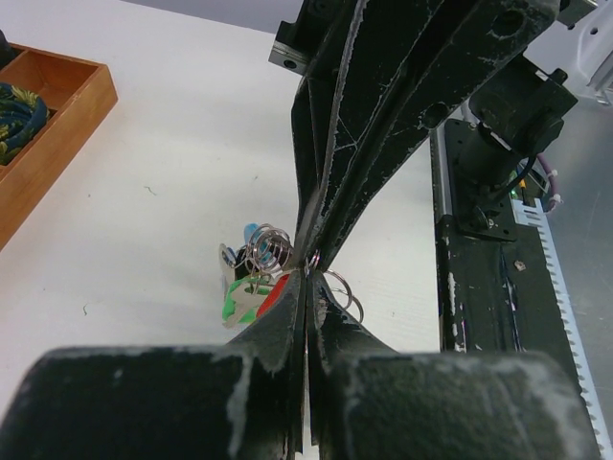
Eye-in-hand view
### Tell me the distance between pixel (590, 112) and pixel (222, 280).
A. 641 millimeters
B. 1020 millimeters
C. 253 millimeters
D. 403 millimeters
A

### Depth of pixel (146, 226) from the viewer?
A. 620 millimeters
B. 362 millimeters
B

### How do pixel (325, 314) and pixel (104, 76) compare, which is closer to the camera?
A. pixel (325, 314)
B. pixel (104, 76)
A

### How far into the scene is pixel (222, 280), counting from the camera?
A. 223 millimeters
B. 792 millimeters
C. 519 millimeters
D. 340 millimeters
D

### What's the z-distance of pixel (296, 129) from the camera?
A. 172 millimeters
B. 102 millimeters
A

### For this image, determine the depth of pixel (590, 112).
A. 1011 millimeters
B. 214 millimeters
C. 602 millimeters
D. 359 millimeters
C

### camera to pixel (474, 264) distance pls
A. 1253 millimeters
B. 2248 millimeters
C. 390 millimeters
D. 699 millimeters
C

